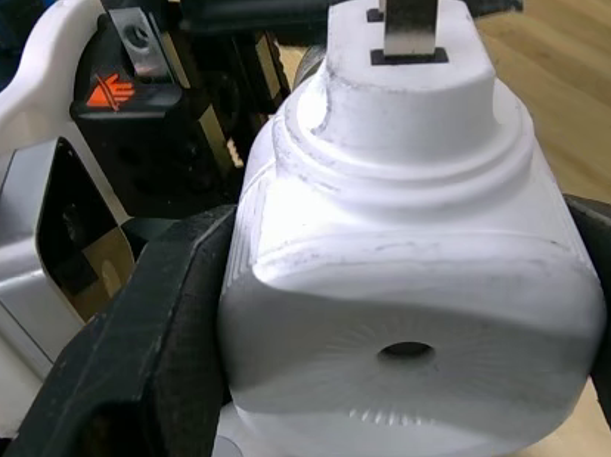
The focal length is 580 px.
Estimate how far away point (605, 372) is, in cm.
8.1
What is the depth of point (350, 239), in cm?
7.2
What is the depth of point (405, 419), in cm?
8.7
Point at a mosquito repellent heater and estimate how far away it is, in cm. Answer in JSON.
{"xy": [409, 291], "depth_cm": 7.1}
